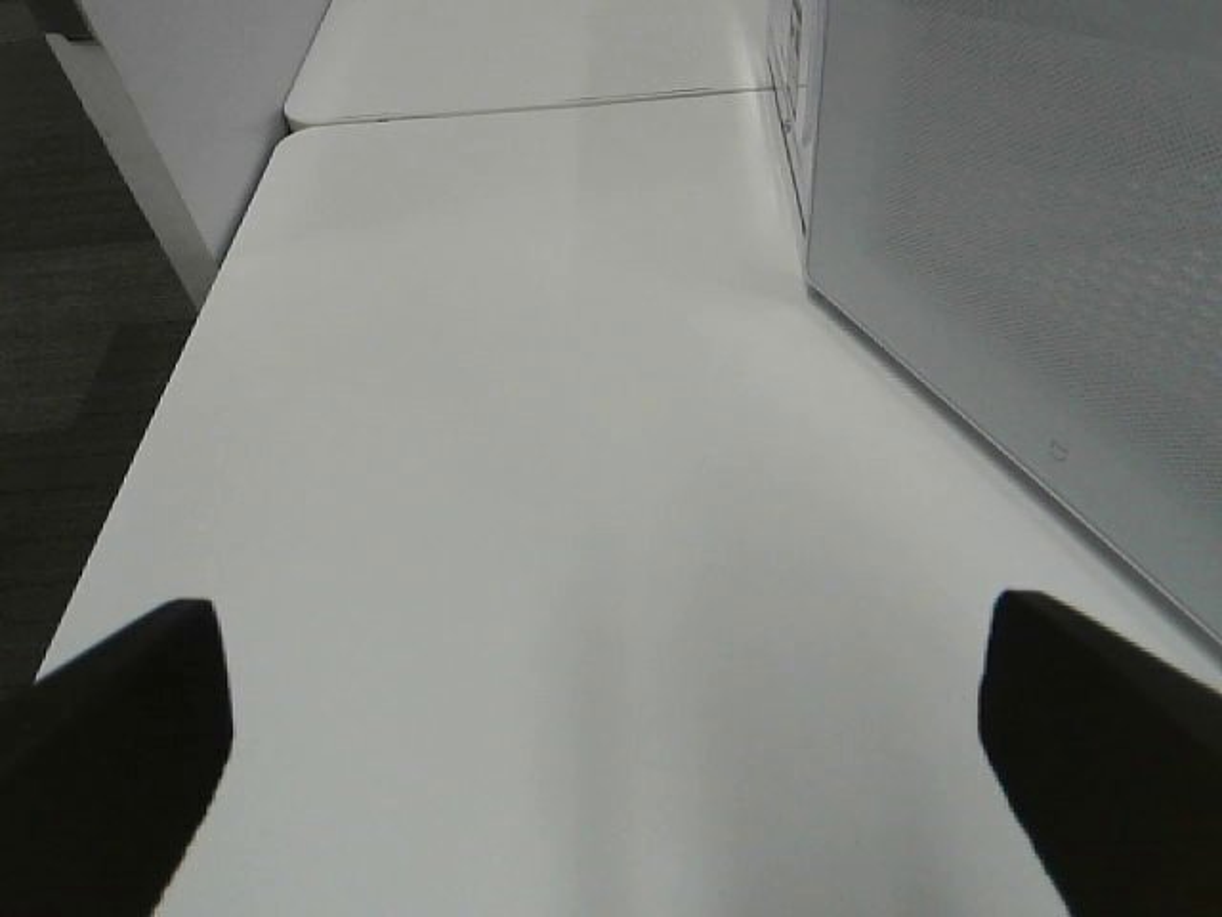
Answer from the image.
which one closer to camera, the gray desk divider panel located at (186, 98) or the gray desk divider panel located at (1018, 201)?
the gray desk divider panel located at (1018, 201)
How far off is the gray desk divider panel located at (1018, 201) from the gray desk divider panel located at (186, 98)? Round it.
49 centimetres
